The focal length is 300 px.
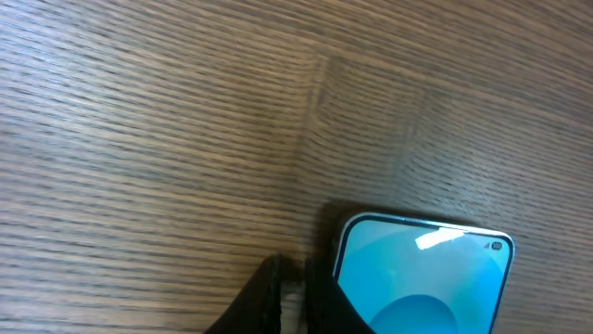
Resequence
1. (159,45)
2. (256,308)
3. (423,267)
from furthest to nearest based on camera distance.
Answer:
(423,267) → (159,45) → (256,308)

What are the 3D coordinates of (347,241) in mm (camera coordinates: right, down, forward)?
(17, 24, 100)

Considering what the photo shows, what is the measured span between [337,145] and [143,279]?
7.3cm

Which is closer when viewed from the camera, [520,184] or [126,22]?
[126,22]

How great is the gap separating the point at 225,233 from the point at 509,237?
10.6 centimetres

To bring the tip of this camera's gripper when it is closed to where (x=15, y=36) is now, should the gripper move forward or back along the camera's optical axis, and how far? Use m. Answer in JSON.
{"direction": "back", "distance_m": 0.020}

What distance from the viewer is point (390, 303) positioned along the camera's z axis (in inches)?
4.14

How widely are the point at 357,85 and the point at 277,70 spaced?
0.03 metres

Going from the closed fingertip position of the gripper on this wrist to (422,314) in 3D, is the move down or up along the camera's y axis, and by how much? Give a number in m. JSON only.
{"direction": "down", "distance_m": 0.020}

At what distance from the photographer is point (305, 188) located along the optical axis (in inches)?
3.89

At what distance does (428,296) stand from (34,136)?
0.13m

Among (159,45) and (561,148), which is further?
(561,148)

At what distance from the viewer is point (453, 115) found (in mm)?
110

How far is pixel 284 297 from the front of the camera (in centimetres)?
10.2

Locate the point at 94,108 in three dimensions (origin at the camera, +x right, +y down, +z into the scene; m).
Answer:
(-0.055, -0.016, 0.081)

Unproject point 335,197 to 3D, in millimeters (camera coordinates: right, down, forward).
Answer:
(13, 10, 102)

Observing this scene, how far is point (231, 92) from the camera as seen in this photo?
90 mm

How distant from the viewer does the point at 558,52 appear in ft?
0.39

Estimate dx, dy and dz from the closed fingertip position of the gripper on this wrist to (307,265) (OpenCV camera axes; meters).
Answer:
(0.004, -0.001, 0.007)

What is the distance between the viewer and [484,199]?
0.12 m

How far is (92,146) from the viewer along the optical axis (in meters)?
0.08

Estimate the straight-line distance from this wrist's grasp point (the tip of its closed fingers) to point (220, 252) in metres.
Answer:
0.02

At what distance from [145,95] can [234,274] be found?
60 millimetres

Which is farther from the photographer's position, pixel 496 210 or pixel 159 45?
pixel 496 210

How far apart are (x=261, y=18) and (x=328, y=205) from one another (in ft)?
0.20

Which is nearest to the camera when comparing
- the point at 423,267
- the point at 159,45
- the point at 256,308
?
the point at 256,308

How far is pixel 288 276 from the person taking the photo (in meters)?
0.10
